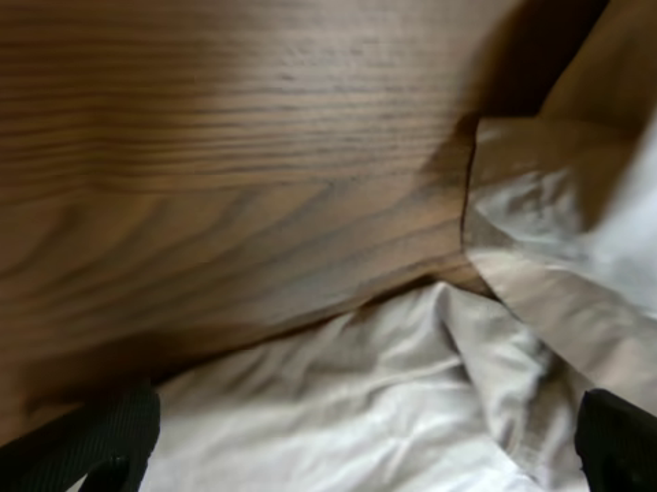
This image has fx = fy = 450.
Where along the depth axis is the spot at pixel (x=185, y=209), counting from the camera, in mm?
Answer: 176
From this vantage point, how far off is the spot at pixel (x=631, y=64), in mm?
Answer: 160
Is the camera closer to the spot at pixel (x=535, y=297) than to the spot at pixel (x=602, y=443)?
Answer: No.
need distance the spot at pixel (x=185, y=209) to the spot at pixel (x=535, y=297)
I need it in mm.
Answer: 169
Is the spot at pixel (x=207, y=406) nearer than 90 mm to the camera or not?
Answer: No.
